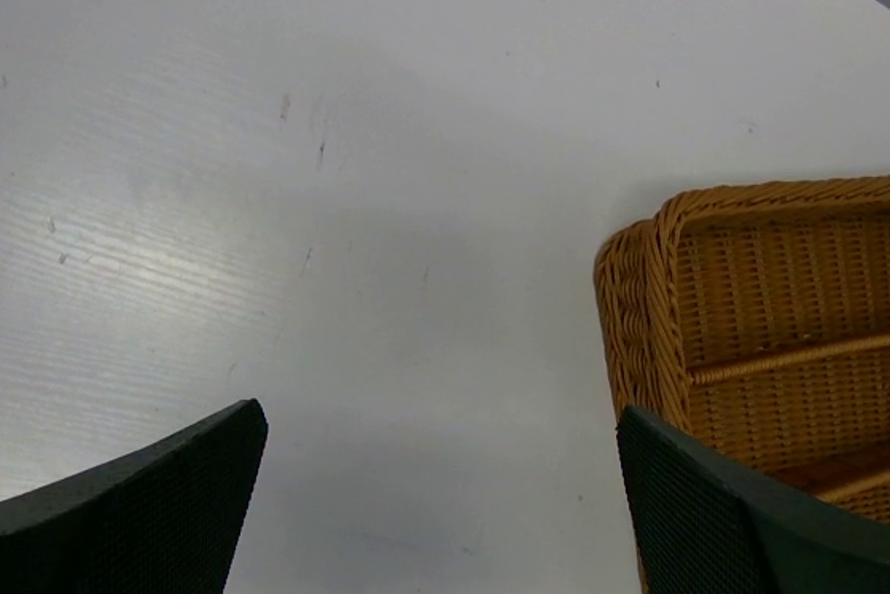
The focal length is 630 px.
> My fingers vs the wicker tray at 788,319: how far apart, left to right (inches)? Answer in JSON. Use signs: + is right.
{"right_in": 9.0}
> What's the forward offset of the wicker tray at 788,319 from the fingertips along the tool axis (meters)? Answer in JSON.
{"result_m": 0.206}
